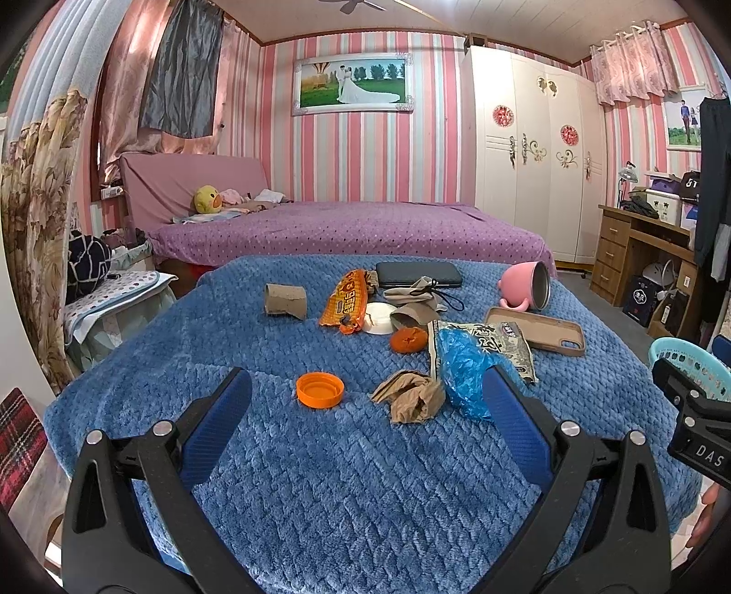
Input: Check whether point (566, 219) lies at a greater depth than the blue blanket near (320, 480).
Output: Yes.
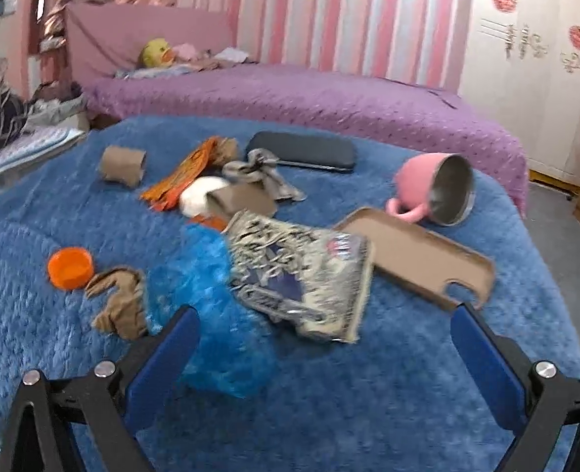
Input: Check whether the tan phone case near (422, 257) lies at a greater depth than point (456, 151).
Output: No.
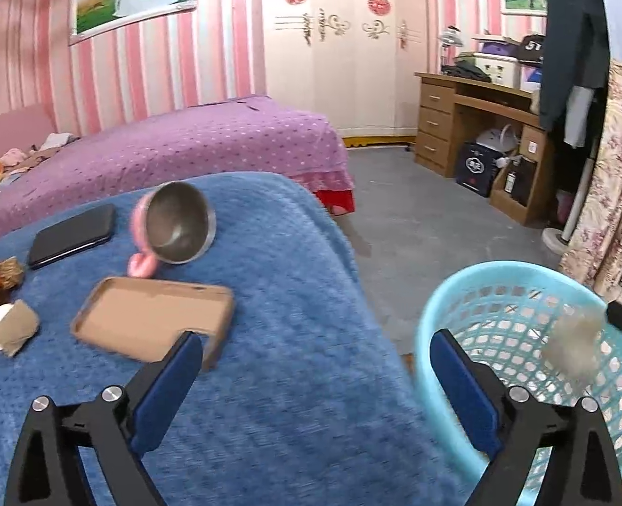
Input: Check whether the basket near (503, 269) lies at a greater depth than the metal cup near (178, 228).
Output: No.
